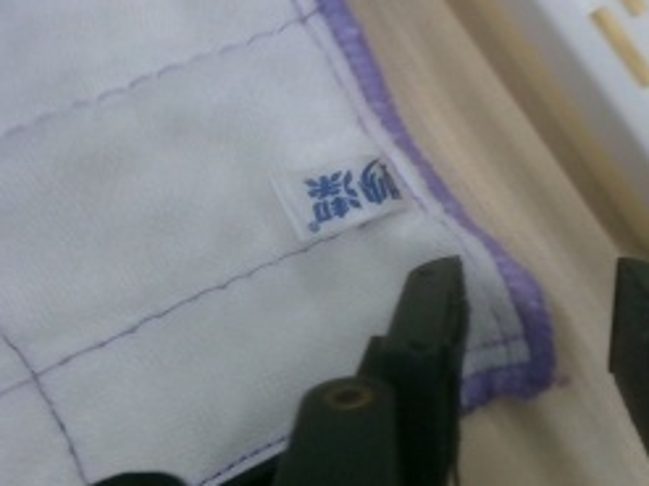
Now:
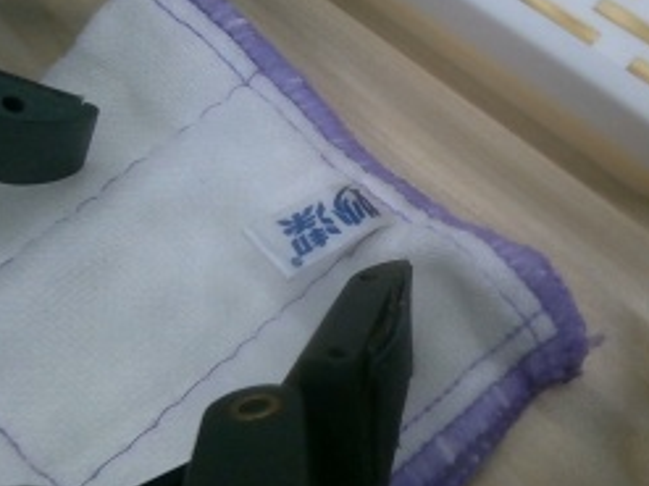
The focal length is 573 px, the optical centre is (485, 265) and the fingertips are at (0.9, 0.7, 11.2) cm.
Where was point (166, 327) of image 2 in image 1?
[165, 240]
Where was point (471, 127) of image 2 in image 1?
[505, 123]
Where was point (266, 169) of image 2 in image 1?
[302, 118]
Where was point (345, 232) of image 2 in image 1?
[365, 208]
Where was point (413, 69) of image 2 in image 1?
[467, 44]
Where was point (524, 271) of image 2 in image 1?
[518, 297]
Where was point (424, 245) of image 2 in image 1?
[434, 240]
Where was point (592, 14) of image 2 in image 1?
out of view
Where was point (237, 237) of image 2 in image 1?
[257, 178]
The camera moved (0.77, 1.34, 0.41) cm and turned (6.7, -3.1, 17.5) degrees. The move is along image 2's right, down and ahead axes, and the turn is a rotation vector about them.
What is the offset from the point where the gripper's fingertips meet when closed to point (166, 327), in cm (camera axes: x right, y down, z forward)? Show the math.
In image 1: (165, 240)
Lens distortion: small
Without the rotation = (165, 240) rotated by (-6.7, 3.1, -17.5) degrees = (218, 397)
Parallax in y = 397 − 327 = 70 px
Pixels from centre = 397 − 265 = 132 px
Depth = (focal length × move down − pixels from centre × move ahead) ÷ parallax = (573 × 1.34 − 132 × 0.41) ÷ 70 = (767.82 − 54.12) ÷ 70 = 713.7 ÷ 70 = 10.2 cm
Right of the camera = (x − centre x) × depth ÷ focal length = (166 − 485) × 10.2 ÷ 573 = -5.7 cm
Down from the camera = (y − centre y) × depth ÷ focal length = (327 − 265) × 10.2 ÷ 573 = 1.1 cm
Offset = (right, down, depth) − fingertips = (-5.7, 1.1, 10.2) − (0.9, 0.7, 11.2) = (-6.6, 0.4, -1.0) cm
Is that point where the fingertips would close? no
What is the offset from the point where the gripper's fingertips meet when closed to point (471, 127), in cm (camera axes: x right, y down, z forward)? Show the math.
In image 1: (505, 123)
Lens distortion: small
Without the rotation = (505, 123) rotated by (-6.7, 3.1, -17.5) degrees = (502, 187)
Parallax in y = 187 − 127 = 60 px
Pixels from centre = 187 − 265 = -78 px
Depth = (focal length × move down − pixels from centre × move ahead) ÷ parallax = (573 × 1.34 − (-78) × 0.41) ÷ 60 = (767.82 − (-31.98)) ÷ 60 = 799.8 ÷ 60 = 13.3 cm
Right of the camera = (x − centre x) × depth ÷ focal length = (471 − 485) × 13.3 ÷ 573 = -0.3 cm
Down from the camera = (y − centre y) × depth ÷ focal length = (127 − 265) × 13.3 ÷ 573 = -3.2 cm
Offset = (right, down, depth) − fingertips = (-0.3, -3.2, 13.3) − (0.9, 0.7, 11.2) = (-1.2, -3.9, 2.1) cm
Is that point where the fingertips would close? no
